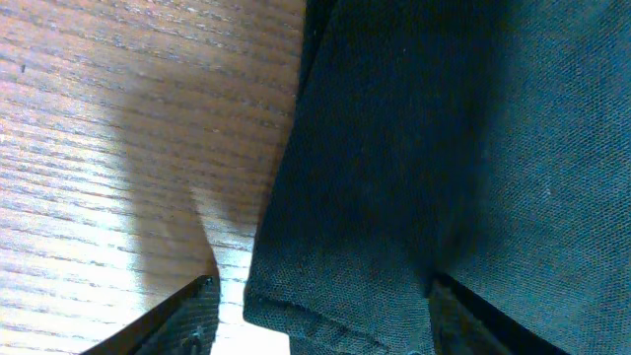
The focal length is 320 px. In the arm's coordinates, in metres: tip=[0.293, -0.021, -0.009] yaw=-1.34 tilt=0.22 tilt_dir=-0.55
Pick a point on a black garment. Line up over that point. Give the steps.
Black garment: at (455, 173)
Spot straight below the gripper: (314, 289)
Offset right in the picture: about 0.041 m
Offset up in the picture: about 0.035 m
Picture right, in the arm's axes = (cos(yaw), sin(yaw)) = (cos(-1.34), sin(-1.34)) = (0.229, -0.973)
Picture up, in the arm's axes = (-sin(yaw), cos(yaw)) = (0.973, 0.229)
Move = offset right * picture right + offset up * picture up = 0.041 * (0.229, -0.973) + 0.035 * (0.973, 0.229) = (0.043, -0.032) m
Target = tip + move = (0.293, -0.021) + (0.043, -0.032) = (0.336, -0.053) m
Length of the move = sqrt(0.043^2 + (-0.032)^2) = 0.054 m
Lined up already (within 0.02 m)? 0.054 >= 0.02, so no
